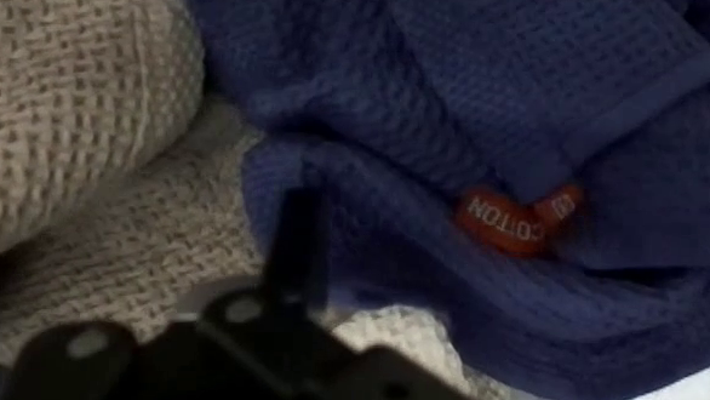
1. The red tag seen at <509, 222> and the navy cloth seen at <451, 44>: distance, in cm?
4.7 centimetres.
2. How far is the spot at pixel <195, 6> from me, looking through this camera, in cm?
20.5 centimetres.
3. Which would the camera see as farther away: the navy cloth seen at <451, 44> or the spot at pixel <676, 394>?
The spot at pixel <676, 394>.
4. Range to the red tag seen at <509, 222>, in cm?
22.4 centimetres.
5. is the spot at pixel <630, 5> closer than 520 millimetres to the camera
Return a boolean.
True
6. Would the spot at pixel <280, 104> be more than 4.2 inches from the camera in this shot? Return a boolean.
True
